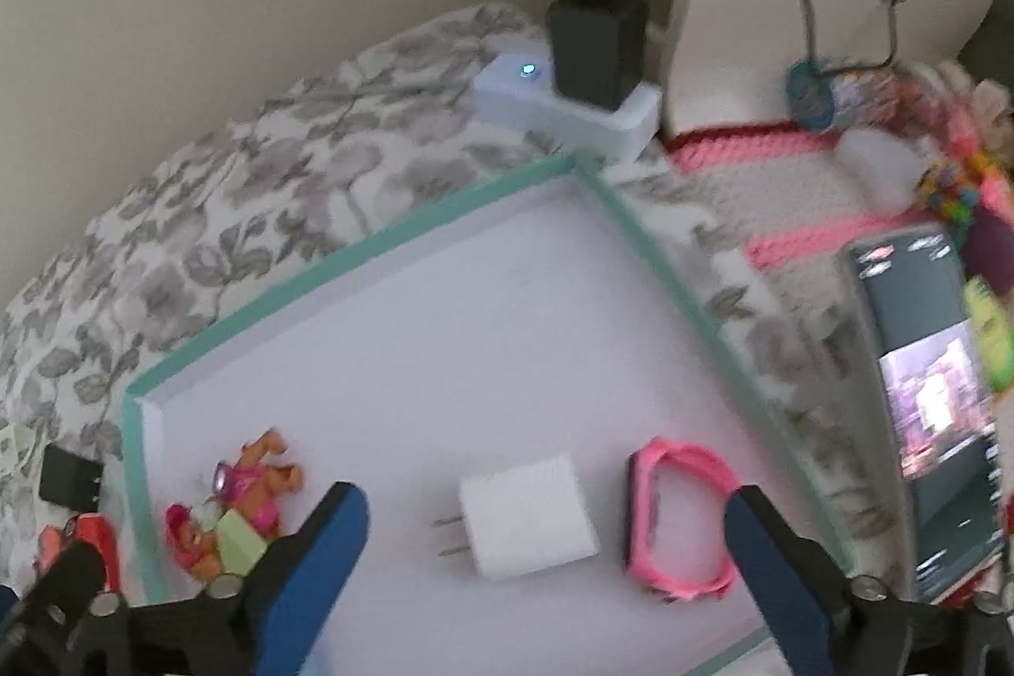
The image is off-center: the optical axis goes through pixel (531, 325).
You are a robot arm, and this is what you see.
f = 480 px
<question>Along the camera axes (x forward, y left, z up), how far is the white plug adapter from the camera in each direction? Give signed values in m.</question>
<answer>[0.158, 0.005, -0.059]</answer>
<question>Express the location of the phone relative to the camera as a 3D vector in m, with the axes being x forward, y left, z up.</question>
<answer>[0.145, -0.152, -0.024]</answer>
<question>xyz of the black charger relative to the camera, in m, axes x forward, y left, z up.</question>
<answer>[0.204, -0.028, 0.154]</answer>
